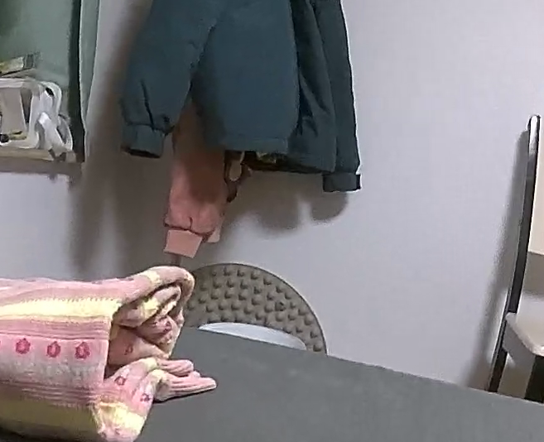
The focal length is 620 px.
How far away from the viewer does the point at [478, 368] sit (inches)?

Approximately 60.4 in.

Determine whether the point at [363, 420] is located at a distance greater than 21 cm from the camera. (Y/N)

Y

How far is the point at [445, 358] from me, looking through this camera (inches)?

That's 61.1 in.

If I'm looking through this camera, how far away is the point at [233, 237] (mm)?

Estimated at 1659 mm.

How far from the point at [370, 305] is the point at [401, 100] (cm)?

Approximately 54.3 cm.

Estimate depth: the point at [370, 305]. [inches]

62.8 in or so.

